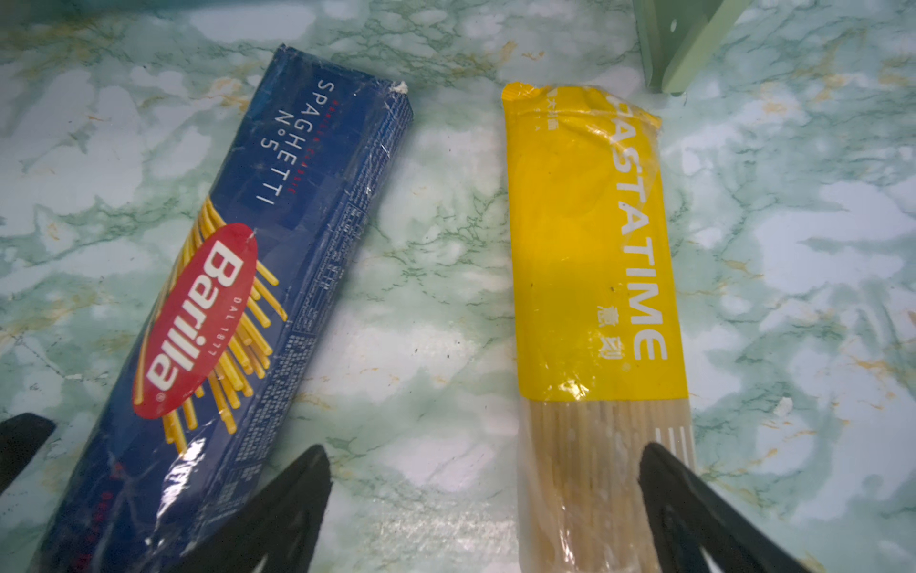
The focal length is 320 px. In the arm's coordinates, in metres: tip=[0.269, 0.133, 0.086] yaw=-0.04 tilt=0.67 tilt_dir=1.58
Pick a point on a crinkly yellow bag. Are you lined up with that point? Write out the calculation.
Crinkly yellow bag: pixel (585, 249)
Going straight down, the gripper lands at: (486, 411)
Error right in the picture ~ 0.047 m
Error up in the picture ~ 0.072 m
Picture right, in the arm's axes = (cos(yaw), sin(yaw)) = (cos(-0.04), sin(-0.04)) = (0.999, -0.040)
Picture up, in the arm's axes = (-sin(yaw), cos(yaw)) = (0.040, 0.999)
Move = error right * picture right + error up * picture up = 0.047 * (0.999, -0.040) + 0.072 * (0.040, 0.999) = (0.050, 0.070) m
Goal = tip + move = (0.269, 0.133) + (0.050, 0.070) = (0.319, 0.203) m
Length of the move = sqrt(0.050**2 + 0.070**2) = 0.086 m
Lined up (within 0.02 m)? 0.086 >= 0.02, so no
